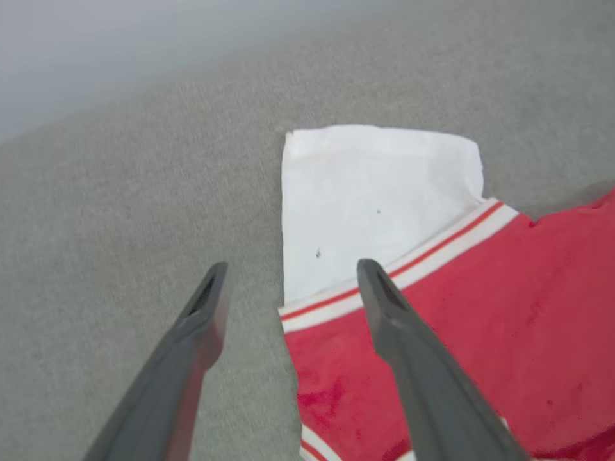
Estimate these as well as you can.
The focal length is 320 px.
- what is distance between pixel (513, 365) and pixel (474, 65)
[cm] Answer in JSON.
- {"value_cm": 24.6}
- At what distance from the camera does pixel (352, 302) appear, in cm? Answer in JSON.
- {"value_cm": 22.4}
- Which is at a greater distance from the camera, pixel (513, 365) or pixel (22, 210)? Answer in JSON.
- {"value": "pixel (22, 210)"}
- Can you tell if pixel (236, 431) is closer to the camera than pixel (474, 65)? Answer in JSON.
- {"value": true}
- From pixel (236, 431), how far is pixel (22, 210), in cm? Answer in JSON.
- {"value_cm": 25.8}
